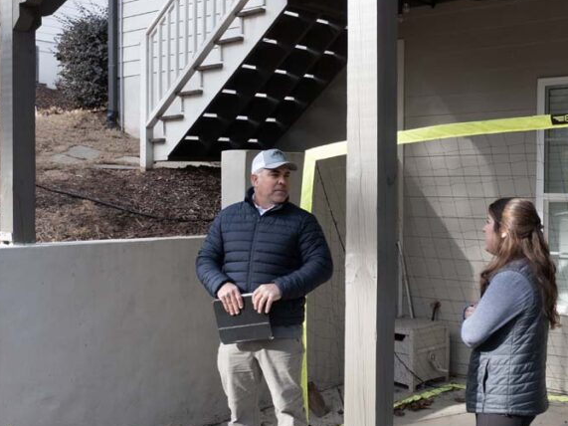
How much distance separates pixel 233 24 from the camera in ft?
22.3

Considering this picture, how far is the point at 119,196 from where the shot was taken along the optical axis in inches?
278

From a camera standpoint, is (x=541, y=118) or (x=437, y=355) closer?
(x=541, y=118)

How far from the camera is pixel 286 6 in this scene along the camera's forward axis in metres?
5.99

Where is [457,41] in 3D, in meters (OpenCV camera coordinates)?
(1.33, -1.32, 6.13)

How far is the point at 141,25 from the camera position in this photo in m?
9.19

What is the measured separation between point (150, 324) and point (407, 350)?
1.93 m

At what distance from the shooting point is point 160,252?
5019 millimetres

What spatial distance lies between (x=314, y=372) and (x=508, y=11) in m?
3.00

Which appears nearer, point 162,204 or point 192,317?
point 192,317

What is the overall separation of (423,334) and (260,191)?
253 cm

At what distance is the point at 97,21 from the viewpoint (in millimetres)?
11073

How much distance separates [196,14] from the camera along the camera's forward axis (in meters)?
7.18

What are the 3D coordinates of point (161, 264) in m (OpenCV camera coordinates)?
(-0.74, 0.31, 5.02)

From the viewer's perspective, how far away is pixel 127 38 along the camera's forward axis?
934cm

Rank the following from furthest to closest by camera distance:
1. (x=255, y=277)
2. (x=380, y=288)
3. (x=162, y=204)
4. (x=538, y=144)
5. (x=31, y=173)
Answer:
(x=162, y=204) → (x=538, y=144) → (x=31, y=173) → (x=255, y=277) → (x=380, y=288)

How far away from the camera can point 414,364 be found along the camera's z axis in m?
5.85

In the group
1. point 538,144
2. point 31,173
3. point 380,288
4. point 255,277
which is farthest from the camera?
point 538,144

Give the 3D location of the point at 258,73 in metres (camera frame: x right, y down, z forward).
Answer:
(-0.21, -1.14, 6.66)

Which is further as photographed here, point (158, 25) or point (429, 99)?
point (158, 25)

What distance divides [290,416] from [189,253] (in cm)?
166

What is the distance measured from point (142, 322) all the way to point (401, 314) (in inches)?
92.7

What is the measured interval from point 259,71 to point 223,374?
10.9 ft
